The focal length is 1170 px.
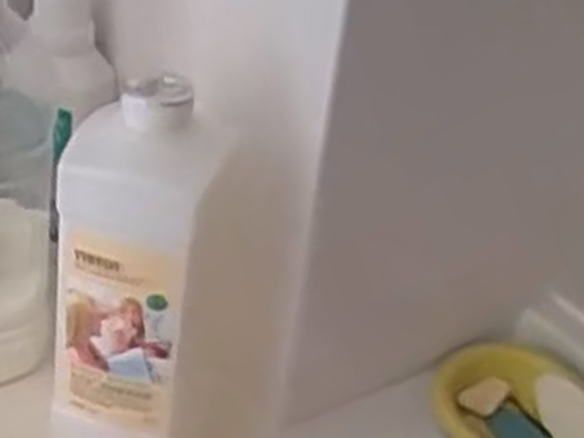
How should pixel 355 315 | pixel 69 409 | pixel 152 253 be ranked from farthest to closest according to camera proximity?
pixel 355 315
pixel 69 409
pixel 152 253

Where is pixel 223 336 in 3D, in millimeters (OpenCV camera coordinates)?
(-38, 65, 644)

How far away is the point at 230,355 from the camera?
2.150ft

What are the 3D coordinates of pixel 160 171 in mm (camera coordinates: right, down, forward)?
(-64, -23, 562)

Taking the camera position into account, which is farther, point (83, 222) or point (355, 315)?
point (355, 315)

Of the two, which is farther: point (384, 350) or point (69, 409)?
point (384, 350)

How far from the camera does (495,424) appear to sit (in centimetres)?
74.7

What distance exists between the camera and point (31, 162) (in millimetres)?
637

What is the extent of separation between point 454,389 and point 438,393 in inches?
0.49

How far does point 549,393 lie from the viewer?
757 millimetres

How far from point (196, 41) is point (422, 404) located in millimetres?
268

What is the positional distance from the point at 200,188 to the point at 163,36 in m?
0.211

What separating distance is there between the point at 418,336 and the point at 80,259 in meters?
0.259

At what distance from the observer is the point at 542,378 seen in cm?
76.4

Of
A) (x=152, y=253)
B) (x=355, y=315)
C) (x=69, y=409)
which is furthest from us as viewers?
(x=355, y=315)

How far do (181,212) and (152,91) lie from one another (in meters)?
0.061

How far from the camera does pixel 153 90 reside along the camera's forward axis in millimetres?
562

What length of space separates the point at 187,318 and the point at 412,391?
205 mm

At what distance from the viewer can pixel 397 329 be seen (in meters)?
0.746

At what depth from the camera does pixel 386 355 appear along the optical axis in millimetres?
753

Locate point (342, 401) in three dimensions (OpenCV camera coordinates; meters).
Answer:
(0.032, 0.116, 0.746)

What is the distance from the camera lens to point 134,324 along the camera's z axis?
0.601m

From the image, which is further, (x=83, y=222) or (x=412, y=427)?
(x=412, y=427)
